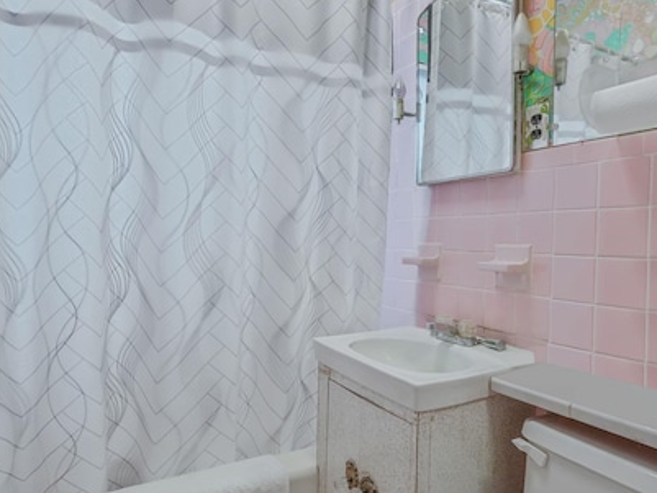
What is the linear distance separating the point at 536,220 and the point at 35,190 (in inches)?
48.7

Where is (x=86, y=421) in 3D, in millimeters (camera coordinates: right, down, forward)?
(-591, 429, 1101)

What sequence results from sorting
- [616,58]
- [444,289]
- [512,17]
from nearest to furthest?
1. [616,58]
2. [512,17]
3. [444,289]

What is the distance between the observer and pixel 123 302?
1153 millimetres

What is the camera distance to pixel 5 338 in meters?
1.05

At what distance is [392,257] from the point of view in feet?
5.52

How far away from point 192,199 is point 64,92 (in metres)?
0.38

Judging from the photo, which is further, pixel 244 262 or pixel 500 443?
pixel 244 262

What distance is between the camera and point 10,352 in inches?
41.4

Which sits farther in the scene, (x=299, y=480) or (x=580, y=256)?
(x=299, y=480)

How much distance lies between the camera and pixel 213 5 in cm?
122

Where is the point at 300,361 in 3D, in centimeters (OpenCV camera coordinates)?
(-8, 36, 138)

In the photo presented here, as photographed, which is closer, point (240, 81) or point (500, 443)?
point (500, 443)

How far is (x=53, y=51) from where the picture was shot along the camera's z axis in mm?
1062

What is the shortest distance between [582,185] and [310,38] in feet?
2.93

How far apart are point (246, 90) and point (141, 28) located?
30cm

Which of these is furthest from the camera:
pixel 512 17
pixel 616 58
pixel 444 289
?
pixel 444 289

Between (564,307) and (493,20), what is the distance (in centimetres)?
83

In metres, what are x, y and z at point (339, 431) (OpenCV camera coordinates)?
(0.03, 0.49, 1.15)

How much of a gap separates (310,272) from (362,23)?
835mm

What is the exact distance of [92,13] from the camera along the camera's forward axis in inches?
42.7

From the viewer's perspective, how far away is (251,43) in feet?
4.17

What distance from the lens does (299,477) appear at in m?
1.24
